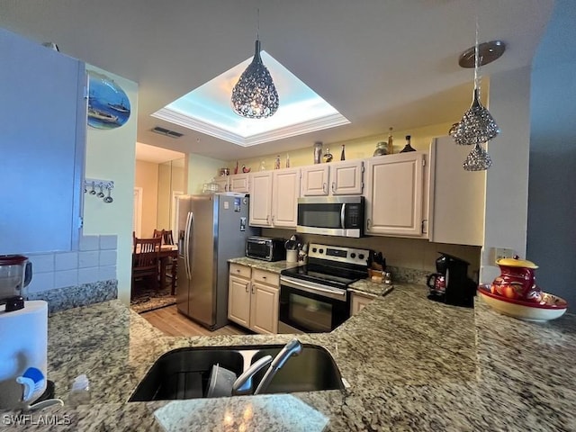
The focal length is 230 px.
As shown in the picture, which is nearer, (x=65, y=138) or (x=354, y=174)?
(x=65, y=138)

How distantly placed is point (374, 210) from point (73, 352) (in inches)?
85.1

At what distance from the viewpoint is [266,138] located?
2.85 m

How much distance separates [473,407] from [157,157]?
592 centimetres

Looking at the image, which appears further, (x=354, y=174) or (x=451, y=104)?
(x=354, y=174)

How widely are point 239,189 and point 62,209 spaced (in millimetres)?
2688

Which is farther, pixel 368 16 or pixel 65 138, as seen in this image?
pixel 368 16

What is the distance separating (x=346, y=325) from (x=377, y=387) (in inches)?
25.9

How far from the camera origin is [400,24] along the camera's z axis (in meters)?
1.10

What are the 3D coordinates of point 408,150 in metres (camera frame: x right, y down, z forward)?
(1.09, -0.59, 2.09)

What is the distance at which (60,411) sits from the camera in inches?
17.3

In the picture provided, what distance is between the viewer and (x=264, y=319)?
2582 millimetres

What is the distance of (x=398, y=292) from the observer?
1.91m

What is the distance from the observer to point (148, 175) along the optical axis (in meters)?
5.66

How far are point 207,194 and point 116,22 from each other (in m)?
1.90

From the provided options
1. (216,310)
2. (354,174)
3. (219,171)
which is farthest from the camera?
(219,171)

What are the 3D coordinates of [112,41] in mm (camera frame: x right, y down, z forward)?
(-976, -966, 1284)

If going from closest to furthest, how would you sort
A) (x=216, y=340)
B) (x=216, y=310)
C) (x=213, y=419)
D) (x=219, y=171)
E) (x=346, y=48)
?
(x=213, y=419) → (x=216, y=340) → (x=346, y=48) → (x=216, y=310) → (x=219, y=171)

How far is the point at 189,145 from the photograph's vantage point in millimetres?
3090

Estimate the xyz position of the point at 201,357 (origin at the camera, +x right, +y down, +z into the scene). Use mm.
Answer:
(-360, 588, 960)

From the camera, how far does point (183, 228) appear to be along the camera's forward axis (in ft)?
10.5

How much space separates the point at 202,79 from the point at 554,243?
273cm

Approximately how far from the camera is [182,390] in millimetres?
950
